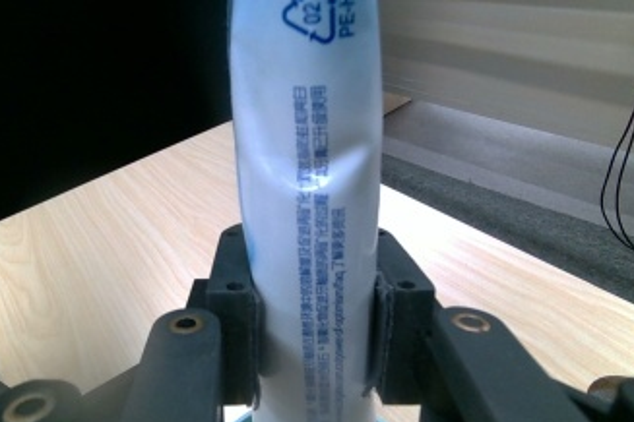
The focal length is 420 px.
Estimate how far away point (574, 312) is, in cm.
30.3
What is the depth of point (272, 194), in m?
0.072
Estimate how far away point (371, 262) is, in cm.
7.9
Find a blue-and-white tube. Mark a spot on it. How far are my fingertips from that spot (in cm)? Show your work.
Where the fingertips would meet: at (298, 256), depth ≈ 11.2 cm
Blue-and-white tube: at (303, 43), depth ≈ 6.2 cm
Ahead = object depth − fingertip depth = 6.2 − 11.2 = -5.0 cm
Right of the fingertips ≈ -0.3 cm
Down from the fingertips ≈ -3.5 cm
Total distance = √(ahead² + right² + down²) = √((-5.0)² + (-0.3)² + (-3.5)²) = 6.1 cm
